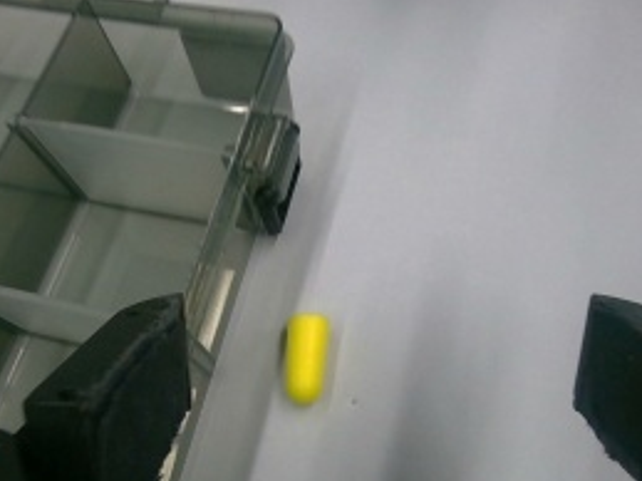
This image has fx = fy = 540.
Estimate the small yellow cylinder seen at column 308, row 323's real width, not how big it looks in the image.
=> 1.1 centimetres
